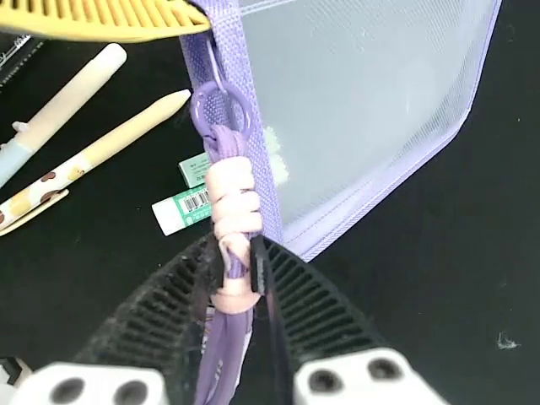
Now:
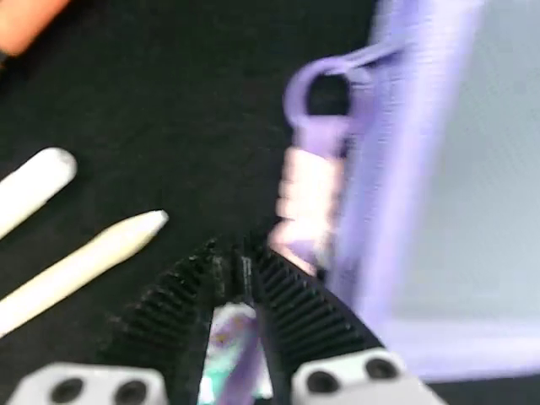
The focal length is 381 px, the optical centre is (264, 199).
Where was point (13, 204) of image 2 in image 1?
[90, 80]
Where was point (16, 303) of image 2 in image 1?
[91, 153]
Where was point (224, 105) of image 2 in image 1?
hidden
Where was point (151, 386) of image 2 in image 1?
on the gripper
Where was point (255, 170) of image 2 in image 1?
hidden
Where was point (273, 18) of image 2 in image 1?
out of view
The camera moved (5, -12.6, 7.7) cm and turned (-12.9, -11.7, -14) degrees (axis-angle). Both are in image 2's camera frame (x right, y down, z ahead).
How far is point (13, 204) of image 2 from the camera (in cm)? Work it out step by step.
Same point in image 1: (90, 80)
Lens distortion: small
Corrected for the turn = (90, 80) rotated by (12.9, 11.7, 14) degrees = (208, -44)
Shift in y = -44 − 204 = -248 px
Pixels from centre = -44 − 199 = -243 px
Depth = (focal length × move down − pixels from centre × move ahead) ÷ shift = (381 × (-12.6) − (-243) × 7.7) ÷ (-248) = (-4800.6 − (-1871.1)) ÷ (-248) = -2929.5 ÷ (-248) = 11.8 cm
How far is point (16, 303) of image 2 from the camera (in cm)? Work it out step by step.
Same point in image 1: (91, 153)
Lens distortion: small
Corrected for the turn = (91, 153) rotated by (12.9, 11.7, 14) degrees = (196, 37)
Shift in y = 37 − 303 = -266 px
Pixels from centre = 37 − 199 = -162 px
Depth = (focal length × move down − pixels from centre × move ahead) ÷ shift = (381 × (-12.6) − (-162) × 7.7) ÷ (-266) = (-4800.6 − (-1247.4)) ÷ (-266) = -3553.2 ÷ (-266) = 13.4 cm
